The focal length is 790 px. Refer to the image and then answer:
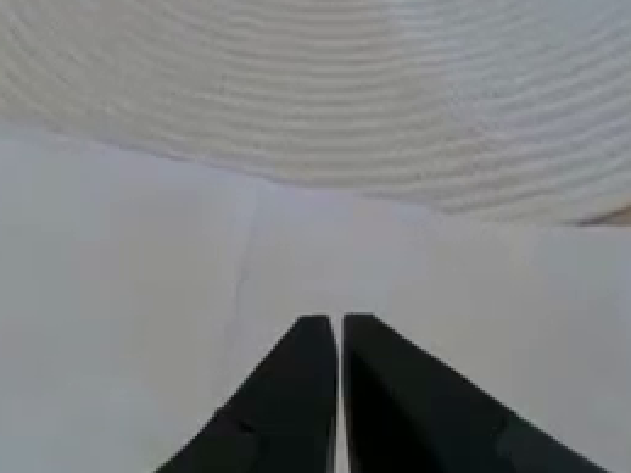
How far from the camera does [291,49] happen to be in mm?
253

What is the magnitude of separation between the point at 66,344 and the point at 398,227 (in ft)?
0.314

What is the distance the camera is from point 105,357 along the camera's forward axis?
0.669ft

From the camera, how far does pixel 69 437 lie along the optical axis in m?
0.192

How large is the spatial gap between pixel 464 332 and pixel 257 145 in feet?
0.268

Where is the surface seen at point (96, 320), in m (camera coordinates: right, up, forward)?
(-0.060, -0.023, 0.210)

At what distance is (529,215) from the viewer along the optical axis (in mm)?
223

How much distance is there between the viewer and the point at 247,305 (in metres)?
0.212

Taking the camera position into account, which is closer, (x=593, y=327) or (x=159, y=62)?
(x=593, y=327)

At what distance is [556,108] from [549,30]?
0.098 ft

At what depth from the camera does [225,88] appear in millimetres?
246

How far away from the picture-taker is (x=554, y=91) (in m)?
0.241

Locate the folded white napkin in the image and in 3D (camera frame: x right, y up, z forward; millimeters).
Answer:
[66,335], at (-67, -27, 208)

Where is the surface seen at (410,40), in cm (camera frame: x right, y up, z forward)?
(2.9, 6.2, 25.2)

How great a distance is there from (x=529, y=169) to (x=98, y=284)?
0.413ft

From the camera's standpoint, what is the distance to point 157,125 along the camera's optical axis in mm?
241
